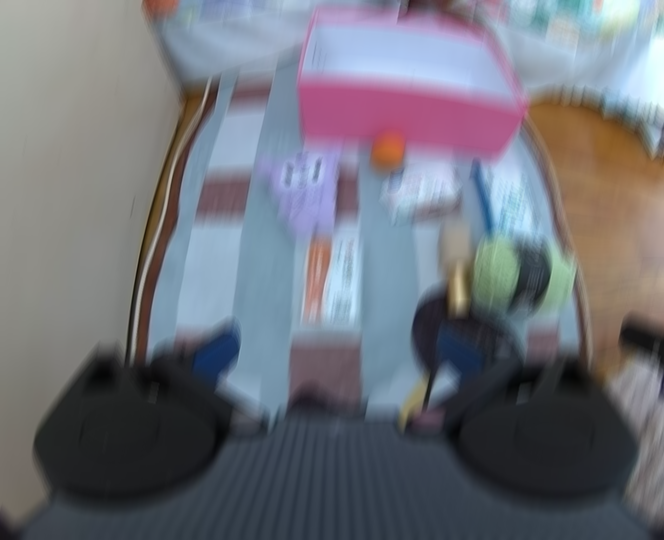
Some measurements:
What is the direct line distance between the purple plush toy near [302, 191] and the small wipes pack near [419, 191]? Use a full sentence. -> Between the purple plush toy near [302, 191] and the small wipes pack near [419, 191], the distance is 5 in.
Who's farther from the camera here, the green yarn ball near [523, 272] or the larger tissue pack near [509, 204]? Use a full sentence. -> Of the green yarn ball near [523, 272] and the larger tissue pack near [509, 204], the one farther from the camera is the larger tissue pack.
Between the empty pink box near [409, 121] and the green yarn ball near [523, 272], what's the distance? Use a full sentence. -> The distance separating the empty pink box near [409, 121] and the green yarn ball near [523, 272] is roughly 9 in.
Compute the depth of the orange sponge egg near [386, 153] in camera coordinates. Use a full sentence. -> The camera is separated from the orange sponge egg near [386, 153] by 14 in.
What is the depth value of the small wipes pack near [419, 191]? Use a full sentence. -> As far as I can tell, the small wipes pack near [419, 191] is 14 in from the camera.
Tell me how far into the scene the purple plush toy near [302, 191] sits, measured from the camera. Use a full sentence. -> Seen from the camera, the purple plush toy near [302, 191] lies at a depth of 13 in.
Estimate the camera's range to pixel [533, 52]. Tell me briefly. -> The z-distance from the camera to pixel [533, 52] is 15 in.
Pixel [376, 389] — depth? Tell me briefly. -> The camera depth at pixel [376, 389] is 12 in.
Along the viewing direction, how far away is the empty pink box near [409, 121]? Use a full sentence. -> Relative to the camera, the empty pink box near [409, 121] sits at a depth of 14 in.
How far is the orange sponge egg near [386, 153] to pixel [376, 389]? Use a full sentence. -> Pixel [376, 389] lies at a distance from the orange sponge egg near [386, 153] of about 11 in.
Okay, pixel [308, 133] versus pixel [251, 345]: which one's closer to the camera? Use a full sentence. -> For pixel [308, 133] versus pixel [251, 345], closer to the camera is pixel [251, 345].
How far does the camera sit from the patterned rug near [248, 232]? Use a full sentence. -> The camera depth at the patterned rug near [248, 232] is 14 in.
